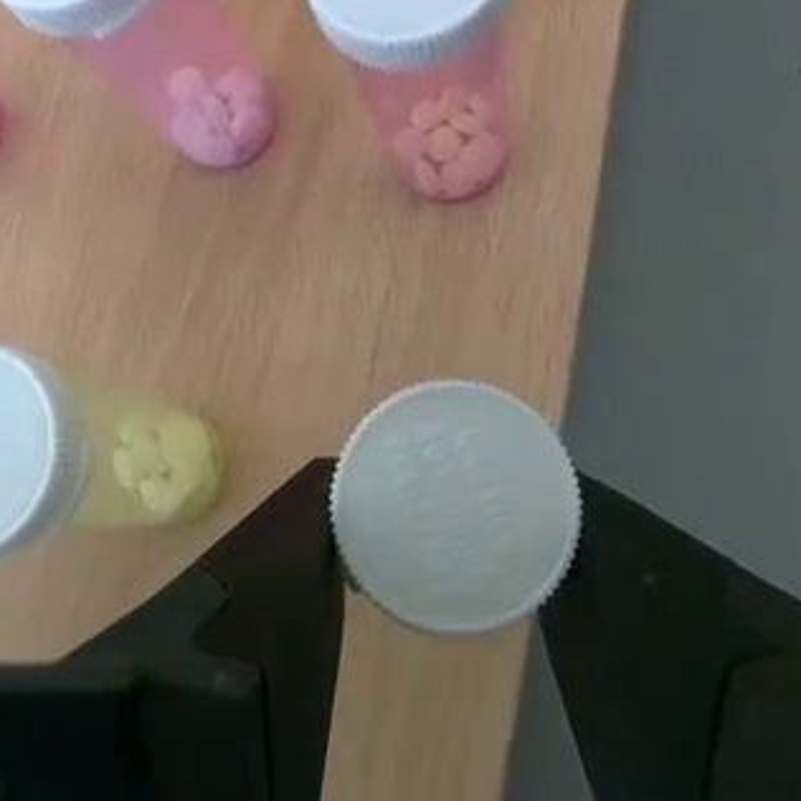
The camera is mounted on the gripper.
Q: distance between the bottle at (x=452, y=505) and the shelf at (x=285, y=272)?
8.0 cm.
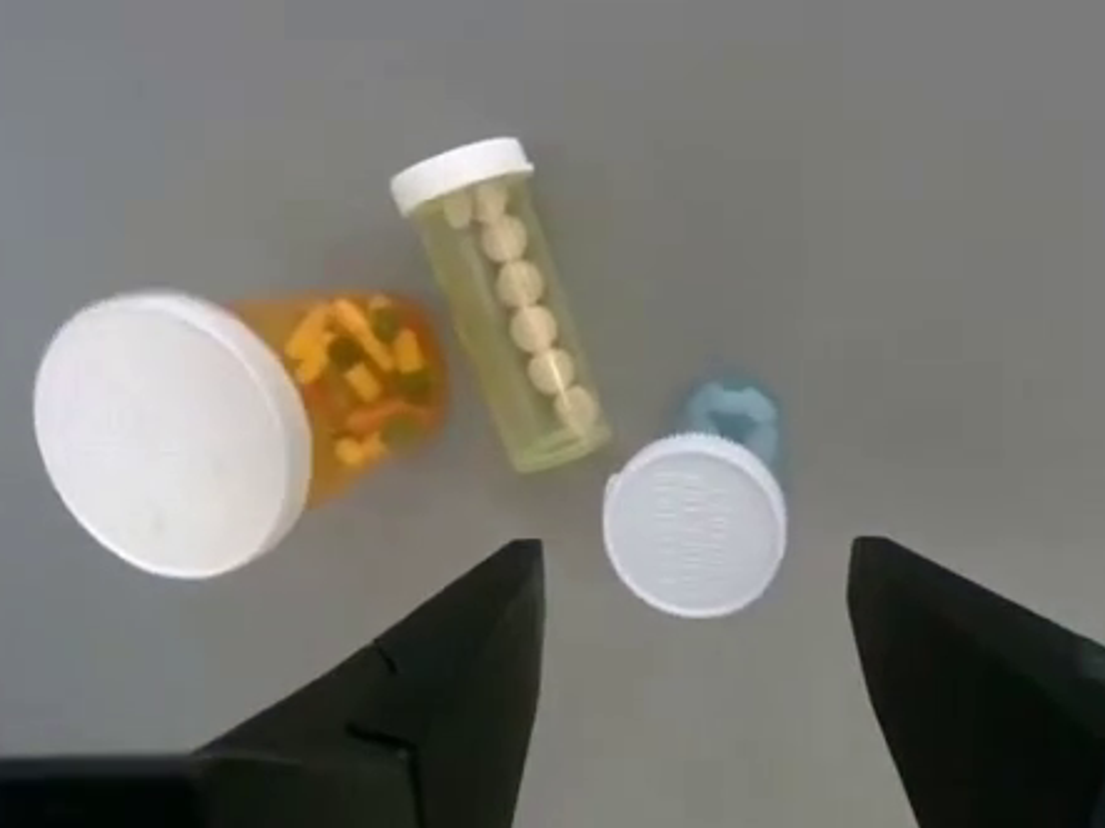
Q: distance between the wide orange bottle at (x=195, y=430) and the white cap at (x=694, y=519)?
7.5 cm.
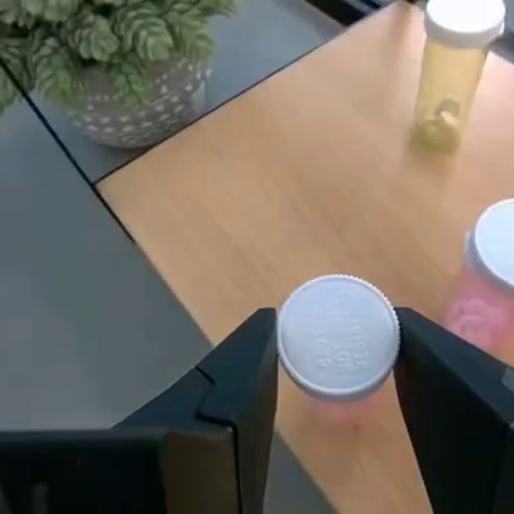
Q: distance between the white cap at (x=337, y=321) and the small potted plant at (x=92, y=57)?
18.1 cm.
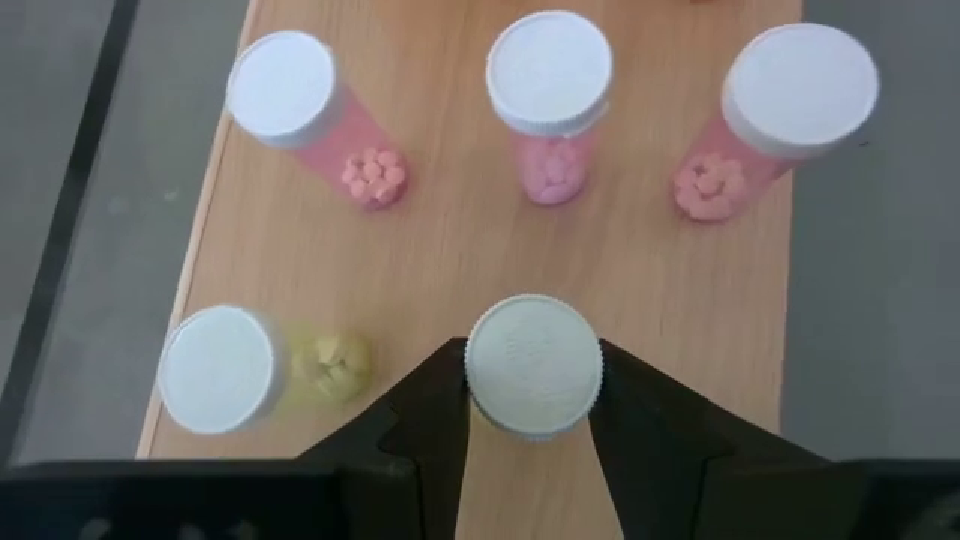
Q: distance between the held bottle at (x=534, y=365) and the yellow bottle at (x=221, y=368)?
6.5 cm.
